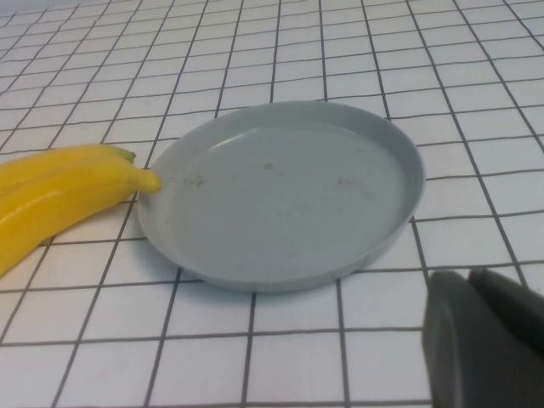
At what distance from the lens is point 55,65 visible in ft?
1.965

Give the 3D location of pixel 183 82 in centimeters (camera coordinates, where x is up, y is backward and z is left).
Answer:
(13.3, -51.8, 8.7)

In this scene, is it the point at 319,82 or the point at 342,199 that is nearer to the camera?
the point at 342,199

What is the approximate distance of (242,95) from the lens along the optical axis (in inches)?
18.93

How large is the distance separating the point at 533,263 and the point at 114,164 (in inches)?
10.50

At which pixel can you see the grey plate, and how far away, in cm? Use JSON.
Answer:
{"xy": [280, 191], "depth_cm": 35.9}

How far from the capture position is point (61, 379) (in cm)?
27.6

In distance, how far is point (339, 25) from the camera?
1.854ft

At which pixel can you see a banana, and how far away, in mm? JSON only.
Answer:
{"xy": [59, 200], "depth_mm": 343}

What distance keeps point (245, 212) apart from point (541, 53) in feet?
1.019

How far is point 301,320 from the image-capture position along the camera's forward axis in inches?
11.05

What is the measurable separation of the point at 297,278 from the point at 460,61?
297mm

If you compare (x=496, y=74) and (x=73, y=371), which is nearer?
(x=73, y=371)

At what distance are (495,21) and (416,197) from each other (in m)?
0.302

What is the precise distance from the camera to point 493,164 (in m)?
0.355

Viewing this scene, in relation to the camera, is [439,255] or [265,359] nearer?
[265,359]

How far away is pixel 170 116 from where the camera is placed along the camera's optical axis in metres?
0.473

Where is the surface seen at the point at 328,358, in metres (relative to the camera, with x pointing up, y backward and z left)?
(-0.072, -0.261, -0.029)

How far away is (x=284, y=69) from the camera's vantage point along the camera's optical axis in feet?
1.667
